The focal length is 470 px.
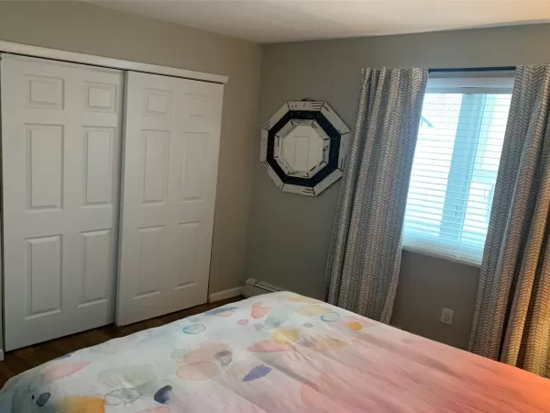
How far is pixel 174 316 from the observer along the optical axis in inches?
147

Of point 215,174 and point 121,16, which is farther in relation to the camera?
point 215,174

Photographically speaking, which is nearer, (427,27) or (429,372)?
(429,372)

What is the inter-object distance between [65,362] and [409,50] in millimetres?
2651

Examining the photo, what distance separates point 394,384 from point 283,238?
2.24m

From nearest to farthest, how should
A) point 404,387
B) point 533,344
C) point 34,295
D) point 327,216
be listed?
point 404,387 → point 533,344 → point 34,295 → point 327,216

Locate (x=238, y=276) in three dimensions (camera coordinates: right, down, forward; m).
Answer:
(-0.32, 0.63, 4.23)

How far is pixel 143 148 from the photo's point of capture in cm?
332

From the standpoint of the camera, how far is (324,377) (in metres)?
1.76

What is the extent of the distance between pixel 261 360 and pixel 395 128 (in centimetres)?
184

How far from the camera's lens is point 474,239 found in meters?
2.92

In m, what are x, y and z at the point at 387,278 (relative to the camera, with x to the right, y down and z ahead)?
(0.77, 0.49, 3.15)

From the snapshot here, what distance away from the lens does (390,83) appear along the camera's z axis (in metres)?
3.05

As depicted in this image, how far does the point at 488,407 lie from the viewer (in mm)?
1645

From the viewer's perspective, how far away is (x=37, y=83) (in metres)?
2.78

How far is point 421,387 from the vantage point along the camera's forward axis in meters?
1.73

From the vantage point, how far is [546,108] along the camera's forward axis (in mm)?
2469

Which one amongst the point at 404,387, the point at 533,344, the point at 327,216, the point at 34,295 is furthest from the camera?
the point at 327,216

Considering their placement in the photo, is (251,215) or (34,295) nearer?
(34,295)

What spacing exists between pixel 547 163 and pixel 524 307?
796mm

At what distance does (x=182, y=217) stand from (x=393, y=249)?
1623 mm

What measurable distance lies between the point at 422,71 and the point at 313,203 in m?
1.28

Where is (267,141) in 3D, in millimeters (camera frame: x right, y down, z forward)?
(-63, -541, 3923)
